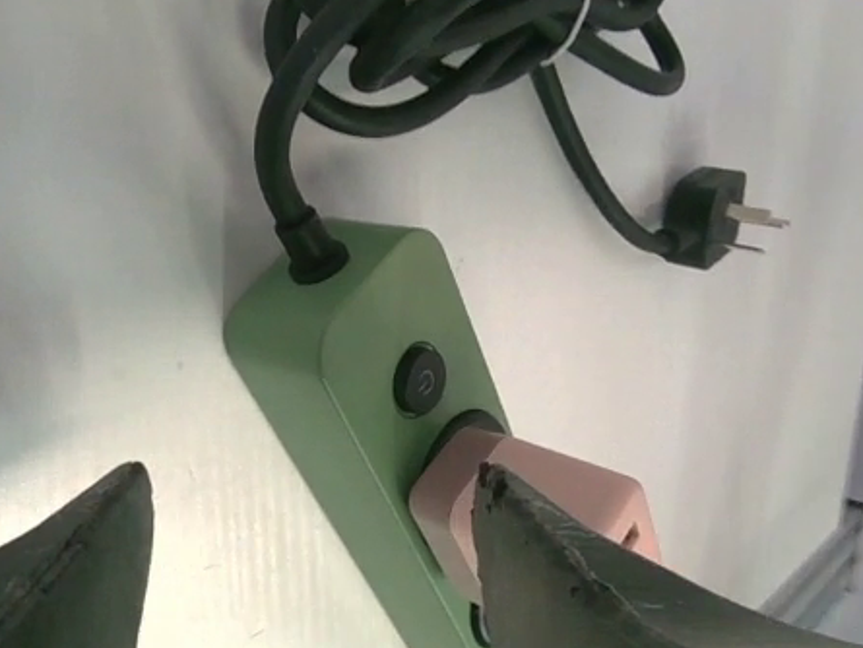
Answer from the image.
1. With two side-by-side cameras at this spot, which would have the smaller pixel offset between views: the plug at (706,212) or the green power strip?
the plug
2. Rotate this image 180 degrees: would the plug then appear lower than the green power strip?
yes
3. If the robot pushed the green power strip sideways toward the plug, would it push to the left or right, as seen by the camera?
right
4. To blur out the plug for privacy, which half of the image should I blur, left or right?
right
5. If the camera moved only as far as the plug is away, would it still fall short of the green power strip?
no
